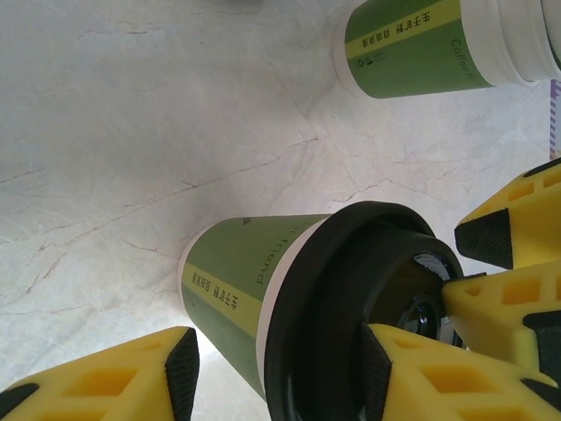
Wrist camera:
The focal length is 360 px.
Q1. Give the depth of the black lid at <350, 301> relative to the camera. Answer in centimetres. Tell me briefly.
A1. It's about 9.2 cm away.

Q2. From the camera's point of view, which is nearer: the spot at pixel <209, 41> or the spot at pixel <23, 327>? Tell me briefly.
A2. The spot at pixel <23, 327> is in front.

Q3. The spot at pixel <237, 364> vs the spot at pixel <275, 360>, which is nearer the lens? Tell me briefly.
A3. The spot at pixel <275, 360>.

Q4. Depth reading at the spot at pixel <349, 295>, in centimetres? Tell me briefly.
A4. 9.3 cm from the camera.

Q5. Depth estimate for the spot at pixel <307, 157>, please. Answer in centimetres. Tell me briefly.
A5. Close to 24.1 cm.

